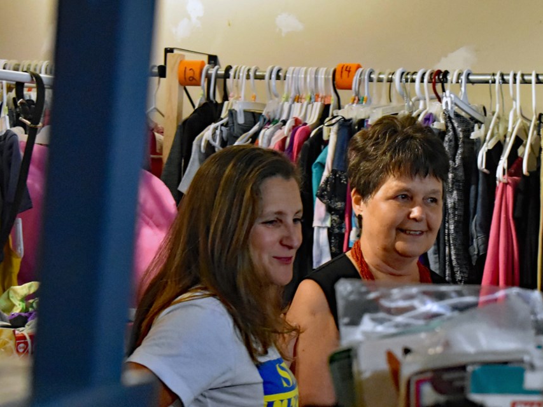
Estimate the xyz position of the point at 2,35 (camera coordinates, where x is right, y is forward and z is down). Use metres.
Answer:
(-1.58, 8.52, -0.99)

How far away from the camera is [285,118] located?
5750 mm

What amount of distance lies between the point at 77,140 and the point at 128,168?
0.02 metres

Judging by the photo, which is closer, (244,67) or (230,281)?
(230,281)

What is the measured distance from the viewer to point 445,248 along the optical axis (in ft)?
15.9

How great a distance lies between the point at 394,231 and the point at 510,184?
1515 millimetres

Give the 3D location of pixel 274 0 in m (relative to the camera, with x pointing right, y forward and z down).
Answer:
(0.01, 7.45, -1.05)

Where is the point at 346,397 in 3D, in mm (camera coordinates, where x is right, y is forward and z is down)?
(50, 965, 129)

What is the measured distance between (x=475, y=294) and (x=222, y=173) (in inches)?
64.8

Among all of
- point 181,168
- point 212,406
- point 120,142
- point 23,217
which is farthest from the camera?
point 181,168

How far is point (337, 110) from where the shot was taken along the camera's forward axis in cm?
553

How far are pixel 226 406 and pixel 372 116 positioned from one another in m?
3.13

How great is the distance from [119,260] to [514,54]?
5.90m

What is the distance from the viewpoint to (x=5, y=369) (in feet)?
1.69

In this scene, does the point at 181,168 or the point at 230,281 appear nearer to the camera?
the point at 230,281

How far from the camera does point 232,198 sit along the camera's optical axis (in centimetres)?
261

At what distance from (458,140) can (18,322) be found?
1823 mm

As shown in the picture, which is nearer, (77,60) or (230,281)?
(77,60)

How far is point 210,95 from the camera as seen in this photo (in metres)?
6.15

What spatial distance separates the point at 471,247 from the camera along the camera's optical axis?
15.8 ft

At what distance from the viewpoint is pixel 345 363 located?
37.6 inches

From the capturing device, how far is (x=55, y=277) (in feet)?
1.59

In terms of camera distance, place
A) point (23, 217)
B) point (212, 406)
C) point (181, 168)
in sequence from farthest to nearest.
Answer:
1. point (181, 168)
2. point (23, 217)
3. point (212, 406)
